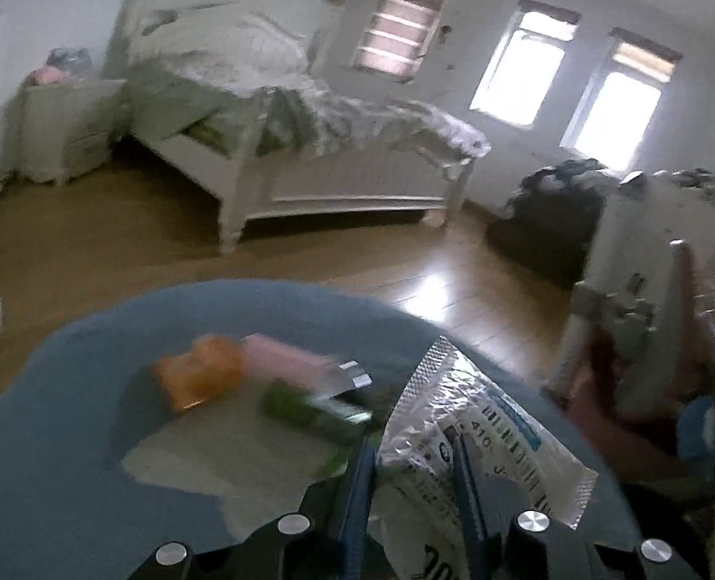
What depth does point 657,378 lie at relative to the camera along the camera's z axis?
596 millimetres

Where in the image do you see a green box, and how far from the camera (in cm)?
(312,409), 30.3 cm

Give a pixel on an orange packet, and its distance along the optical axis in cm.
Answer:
(200,373), 29.2 cm

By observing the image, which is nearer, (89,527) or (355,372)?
(89,527)

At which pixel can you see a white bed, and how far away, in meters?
(305,133), 1.574 meters

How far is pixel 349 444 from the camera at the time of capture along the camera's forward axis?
0.966 feet

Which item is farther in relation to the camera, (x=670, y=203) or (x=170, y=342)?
(x=670, y=203)

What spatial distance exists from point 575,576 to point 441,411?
7.6cm

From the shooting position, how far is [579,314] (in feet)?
2.673

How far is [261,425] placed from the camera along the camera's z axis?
0.936ft

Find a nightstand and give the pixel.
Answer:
(68, 127)

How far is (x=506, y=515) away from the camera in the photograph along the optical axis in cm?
7.7

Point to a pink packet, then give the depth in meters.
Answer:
(285, 360), 0.339 meters

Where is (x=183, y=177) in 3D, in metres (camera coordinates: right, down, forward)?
(-1.103, -0.731, 2.337)

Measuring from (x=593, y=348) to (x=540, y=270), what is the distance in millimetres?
2123

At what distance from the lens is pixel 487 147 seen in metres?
2.802

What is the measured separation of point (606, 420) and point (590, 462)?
47.1 cm

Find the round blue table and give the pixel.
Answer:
[62,501]

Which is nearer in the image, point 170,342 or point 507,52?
point 170,342

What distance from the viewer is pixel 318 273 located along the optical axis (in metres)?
1.768

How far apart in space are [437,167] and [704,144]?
217.0cm

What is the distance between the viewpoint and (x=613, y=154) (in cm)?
290.6

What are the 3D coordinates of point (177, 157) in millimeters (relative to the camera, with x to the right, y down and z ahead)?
(-948, -708, 1898)
